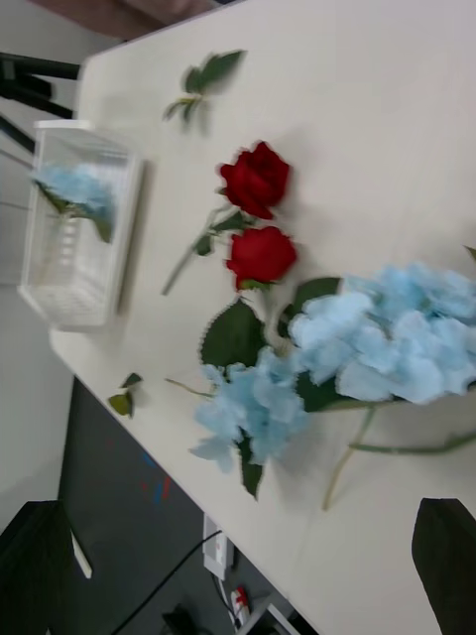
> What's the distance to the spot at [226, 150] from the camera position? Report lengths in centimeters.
55.8 centimeters
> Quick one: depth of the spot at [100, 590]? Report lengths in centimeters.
254.8 centimeters
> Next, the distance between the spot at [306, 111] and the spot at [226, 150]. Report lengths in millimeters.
139 millimeters
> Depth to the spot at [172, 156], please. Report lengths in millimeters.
657 millimeters
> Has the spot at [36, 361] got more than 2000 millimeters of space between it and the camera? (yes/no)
yes
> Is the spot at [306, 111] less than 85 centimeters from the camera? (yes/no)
yes
